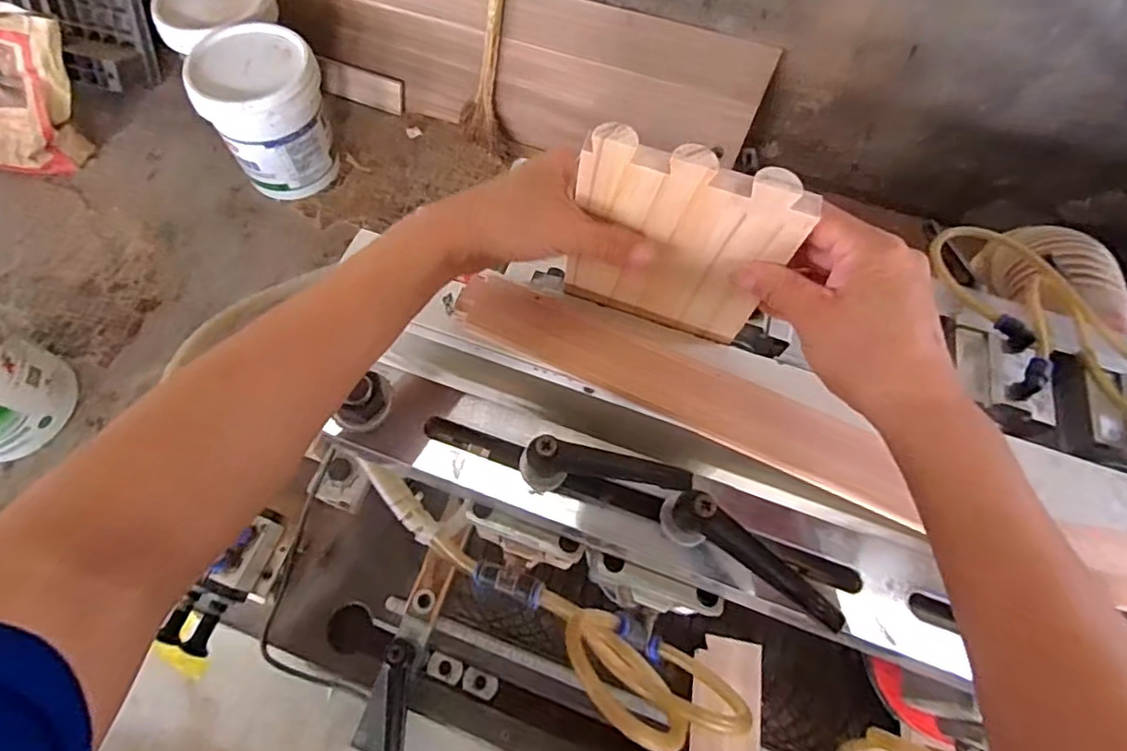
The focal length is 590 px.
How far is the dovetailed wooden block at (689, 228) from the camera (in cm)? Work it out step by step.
Opposite edges: (579, 154), (818, 223)
Physical span: about 14.7 cm
Apparent span = sqrt((818 - 579)^2 + (223 - 154)^2) = 249 px
Distance = focal length * physical span / apparent span = 590 * 14.7 / 249 = 34.8 cm
